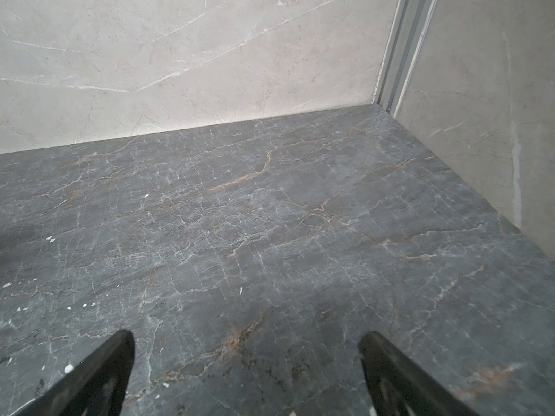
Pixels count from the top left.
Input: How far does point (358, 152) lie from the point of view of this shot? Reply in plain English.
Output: Maybe 33.5 centimeters.
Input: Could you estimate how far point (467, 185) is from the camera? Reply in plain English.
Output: 28.7 centimeters, roughly.
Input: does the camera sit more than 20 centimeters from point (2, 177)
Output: Yep.
